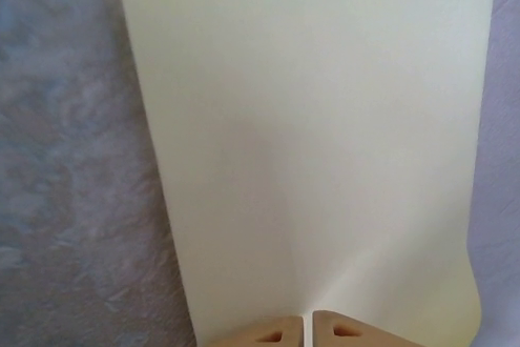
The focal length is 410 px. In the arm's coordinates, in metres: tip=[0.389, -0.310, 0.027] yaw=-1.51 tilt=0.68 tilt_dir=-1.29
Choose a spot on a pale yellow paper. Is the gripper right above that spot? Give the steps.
Pale yellow paper: at (311, 93)
Going straight down, the gripper lands at: (285, 313)
Offset right in the picture ≈ 0.006 m
Offset up in the picture ≈ 0.053 m
Picture right, in the arm's axes = (cos(yaw), sin(yaw)) = (cos(-1.51), sin(-1.51)) = (0.061, -0.998)
Picture up, in the arm's axes = (-sin(yaw), cos(yaw)) = (0.998, 0.061)
Move = offset right × picture right + offset up × picture up = 0.006 × (0.061, -0.998) + 0.053 × (0.998, 0.061) = (0.053, -0.003) m
New position = tip + move = (0.389, -0.310) + (0.053, -0.003) = (0.442, -0.313) m
Distance to move = √(0.053² + (-0.003)²) = 0.053 m
Lined up (within 0.02 m)? 0.053 ≥ 0.02, so no
